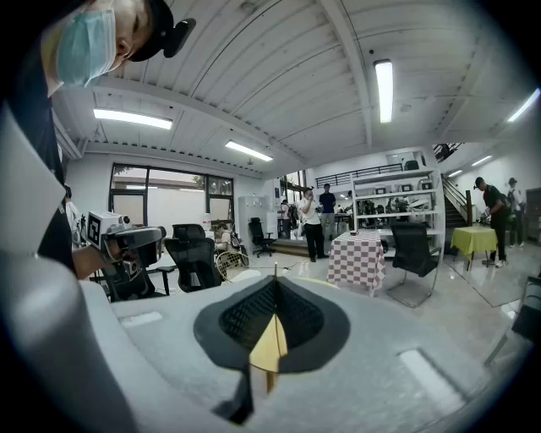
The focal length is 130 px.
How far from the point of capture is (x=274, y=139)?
280.3cm

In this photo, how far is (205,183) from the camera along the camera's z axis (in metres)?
3.919

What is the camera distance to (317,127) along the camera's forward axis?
93.66 inches

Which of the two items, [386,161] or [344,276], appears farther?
[386,161]

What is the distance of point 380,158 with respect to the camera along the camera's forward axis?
6.141 meters

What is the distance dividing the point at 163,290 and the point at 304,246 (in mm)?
3636

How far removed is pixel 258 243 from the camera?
4.187m

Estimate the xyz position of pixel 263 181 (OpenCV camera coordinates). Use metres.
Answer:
(-0.414, -1.388, 5.514)

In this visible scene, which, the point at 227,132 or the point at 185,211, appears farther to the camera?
the point at 185,211

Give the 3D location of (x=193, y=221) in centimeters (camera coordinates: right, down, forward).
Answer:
(-248.5, 28.3, 362.0)

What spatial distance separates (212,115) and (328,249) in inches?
163.19

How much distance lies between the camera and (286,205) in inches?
214.80

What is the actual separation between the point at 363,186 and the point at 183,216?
30.217 feet

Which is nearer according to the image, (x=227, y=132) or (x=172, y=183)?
(x=227, y=132)

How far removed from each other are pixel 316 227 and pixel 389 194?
71.35 inches

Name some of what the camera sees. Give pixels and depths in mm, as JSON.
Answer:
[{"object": "checkered table", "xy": [356, 259], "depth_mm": 1417}]

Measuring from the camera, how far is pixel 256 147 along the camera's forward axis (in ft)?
10.513

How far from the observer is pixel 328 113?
1957mm
